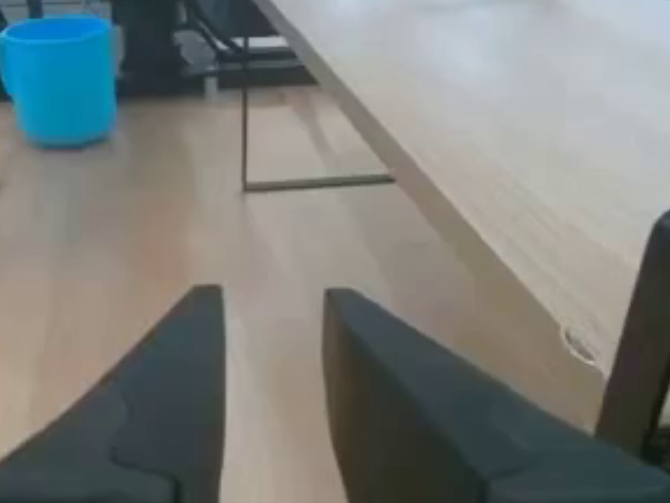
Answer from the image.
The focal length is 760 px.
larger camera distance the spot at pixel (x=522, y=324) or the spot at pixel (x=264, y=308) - the spot at pixel (x=264, y=308)
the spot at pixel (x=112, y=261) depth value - 17.4 in
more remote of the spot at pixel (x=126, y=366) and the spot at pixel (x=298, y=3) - the spot at pixel (x=298, y=3)
